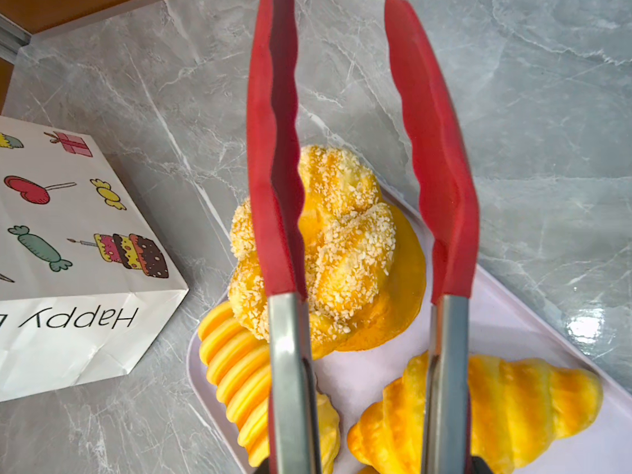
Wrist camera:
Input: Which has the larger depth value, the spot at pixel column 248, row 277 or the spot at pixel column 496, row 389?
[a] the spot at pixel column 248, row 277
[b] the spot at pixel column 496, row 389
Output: a
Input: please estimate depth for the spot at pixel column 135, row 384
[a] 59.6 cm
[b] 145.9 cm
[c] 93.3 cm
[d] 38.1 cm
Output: d
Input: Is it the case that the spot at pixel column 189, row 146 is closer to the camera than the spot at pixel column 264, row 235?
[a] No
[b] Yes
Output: a
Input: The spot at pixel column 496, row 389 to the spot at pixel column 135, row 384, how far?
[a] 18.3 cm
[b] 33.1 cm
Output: b
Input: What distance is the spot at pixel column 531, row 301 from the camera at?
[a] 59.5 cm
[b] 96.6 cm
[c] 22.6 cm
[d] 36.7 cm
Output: c
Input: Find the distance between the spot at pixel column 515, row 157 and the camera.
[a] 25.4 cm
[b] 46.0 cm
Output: a
